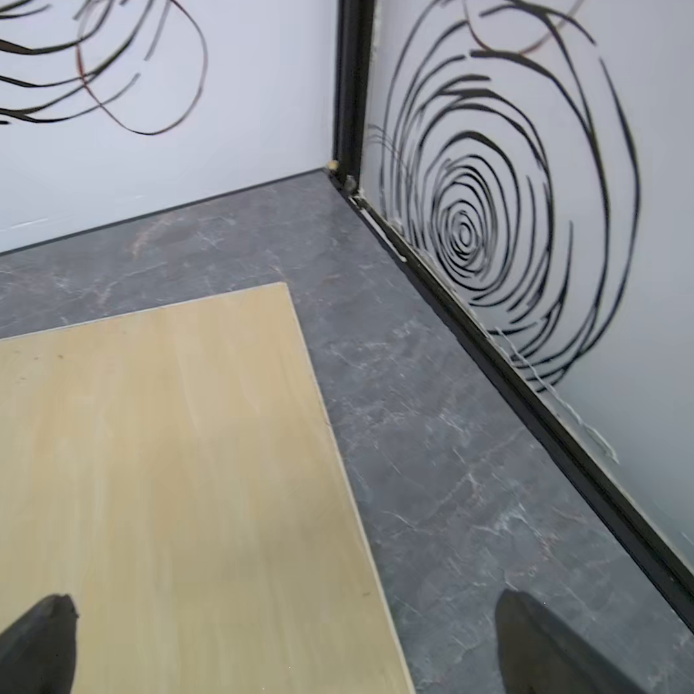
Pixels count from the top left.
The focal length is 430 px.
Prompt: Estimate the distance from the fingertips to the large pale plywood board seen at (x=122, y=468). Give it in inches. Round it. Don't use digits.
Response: nine inches

